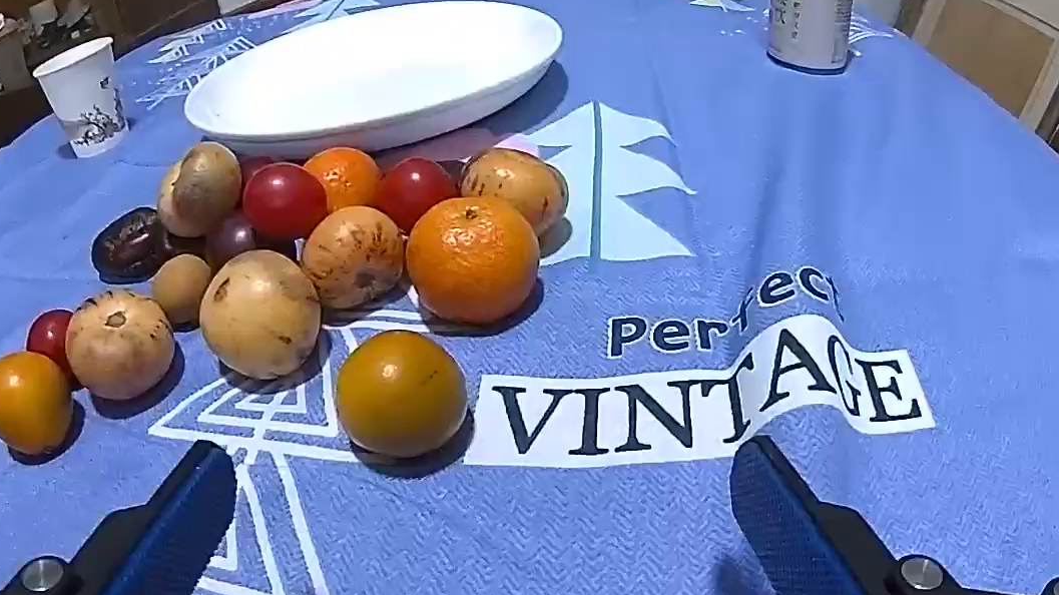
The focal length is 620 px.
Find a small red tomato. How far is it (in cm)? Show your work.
Position in the image: (418, 181)
Edges: (384, 212), (442, 167)
Apparent span = √((442 - 384)² + (212 - 167)²) = 73 px
Actual span ≈ 2.9 cm
Distance from the camera = focal length × actual span / apparent span = 620 × 2.9 / 73 = 24.6 cm
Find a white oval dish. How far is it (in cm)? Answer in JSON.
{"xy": [379, 77], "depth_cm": 43.3}
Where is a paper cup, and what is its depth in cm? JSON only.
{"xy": [78, 82], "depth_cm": 38.6}
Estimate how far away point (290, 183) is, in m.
0.220
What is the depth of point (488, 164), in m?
0.244
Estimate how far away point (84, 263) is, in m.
0.292
